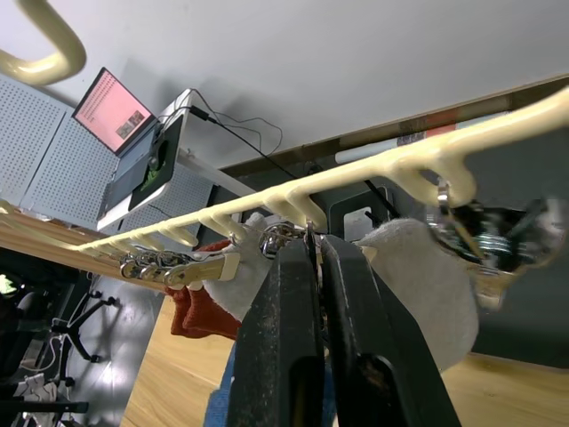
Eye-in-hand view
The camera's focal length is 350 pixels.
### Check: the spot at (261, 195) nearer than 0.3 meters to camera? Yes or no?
Yes

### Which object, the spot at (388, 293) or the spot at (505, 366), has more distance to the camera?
The spot at (505, 366)

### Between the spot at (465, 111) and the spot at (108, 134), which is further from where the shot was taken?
The spot at (108, 134)

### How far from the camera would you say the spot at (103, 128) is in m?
1.330 meters

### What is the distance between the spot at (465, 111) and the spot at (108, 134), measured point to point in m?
1.276 meters

